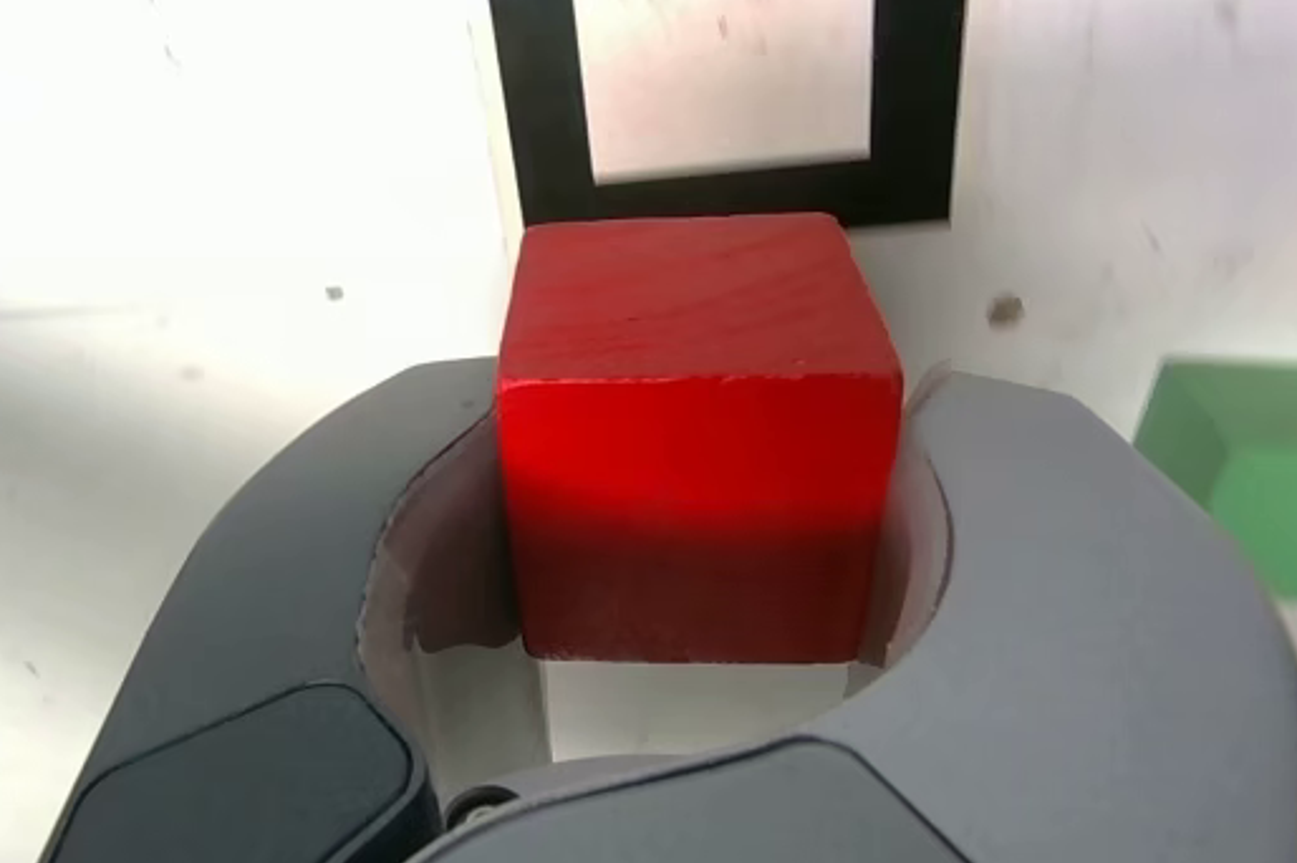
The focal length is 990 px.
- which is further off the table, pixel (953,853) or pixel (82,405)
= pixel (953,853)
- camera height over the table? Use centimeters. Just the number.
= 22.8
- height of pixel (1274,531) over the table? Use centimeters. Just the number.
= 4.1
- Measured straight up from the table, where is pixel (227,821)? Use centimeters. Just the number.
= 18.9
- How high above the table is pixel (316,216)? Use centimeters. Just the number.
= 0.0
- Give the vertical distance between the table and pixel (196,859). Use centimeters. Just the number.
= 19.2
